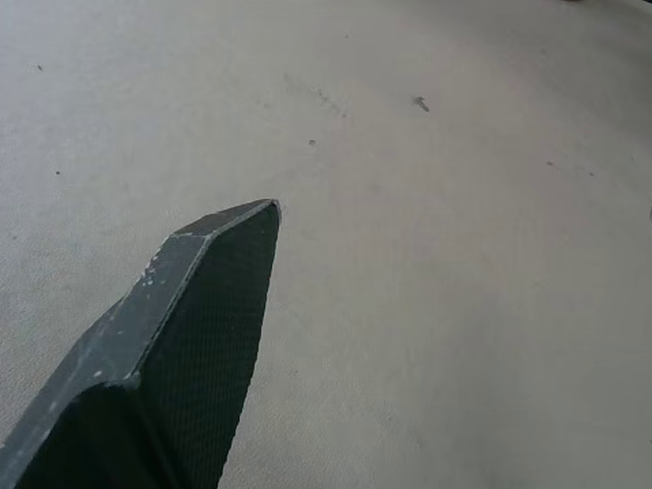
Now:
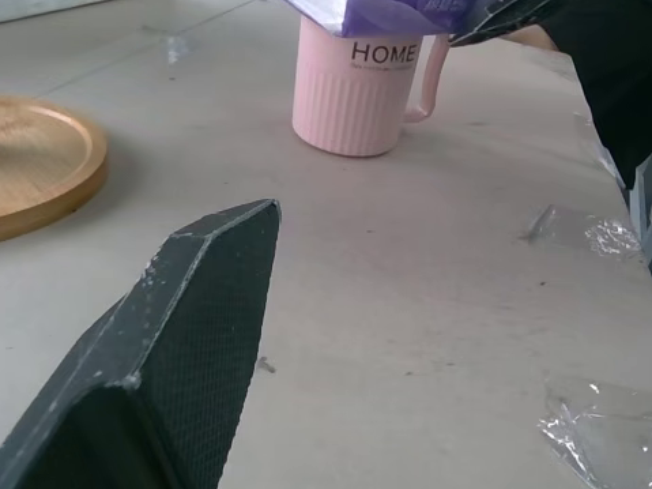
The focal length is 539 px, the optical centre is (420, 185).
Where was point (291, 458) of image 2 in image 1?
[426, 172]
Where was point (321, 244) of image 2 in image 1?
[495, 42]
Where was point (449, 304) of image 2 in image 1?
[603, 133]
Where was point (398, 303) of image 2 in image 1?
[554, 111]
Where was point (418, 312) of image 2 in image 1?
[571, 126]
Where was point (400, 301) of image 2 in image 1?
[557, 111]
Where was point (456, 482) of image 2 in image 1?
[568, 256]
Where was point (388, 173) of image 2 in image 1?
[575, 16]
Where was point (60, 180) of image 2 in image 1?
out of view
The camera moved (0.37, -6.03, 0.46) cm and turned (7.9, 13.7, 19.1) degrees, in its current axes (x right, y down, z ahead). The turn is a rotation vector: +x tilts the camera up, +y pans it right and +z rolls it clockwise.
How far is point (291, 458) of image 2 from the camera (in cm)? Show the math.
In image 1: (426, 172)
Lens distortion: small
Without the rotation = (426, 172) rotated by (-7.9, -13.7, -19.1) degrees = (305, 267)
Shift in y = 267 - 458 = -191 px
Pixels from centre = 267 - 185 = 82 px
Depth = (focal length * move down - pixels from centre * move ahead) / shift = (539 * (-6.03) - 82 * 0.46) / (-191) = (-3250.17 - 37.72) / (-191) = -3287.89 / (-191) = 17.2 cm
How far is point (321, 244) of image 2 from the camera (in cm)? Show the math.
In image 1: (495, 42)
Lens distortion: small
Without the rotation = (495, 42) rotated by (-7.9, -13.7, -19.1) degrees = (330, 123)
Shift in y = 123 - 244 = -121 px
Pixels from centre = 123 - 185 = -62 px
Depth = (focal length * move down - pixels from centre * move ahead) / shift = (539 * (-6.03) - (-62) * 0.46) / (-121) = (-3250.17 - (-28.52)) / (-121) = -3221.65 / (-121) = 26.6 cm
